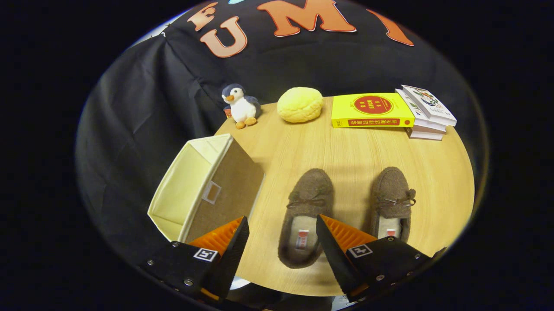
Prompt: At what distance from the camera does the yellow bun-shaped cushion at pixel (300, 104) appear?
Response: The yellow bun-shaped cushion at pixel (300, 104) sits about 41.6 centimetres away.

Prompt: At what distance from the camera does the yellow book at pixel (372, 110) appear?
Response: The yellow book at pixel (372, 110) sits about 34.1 centimetres away.

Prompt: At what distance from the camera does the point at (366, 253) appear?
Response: The point at (366, 253) sits about 5.6 centimetres away.

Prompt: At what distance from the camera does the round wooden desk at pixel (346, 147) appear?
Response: The round wooden desk at pixel (346, 147) sits about 36.3 centimetres away.

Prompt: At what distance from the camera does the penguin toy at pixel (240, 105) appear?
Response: The penguin toy at pixel (240, 105) sits about 53.8 centimetres away.

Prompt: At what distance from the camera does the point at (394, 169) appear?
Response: The point at (394, 169) sits about 21.6 centimetres away.

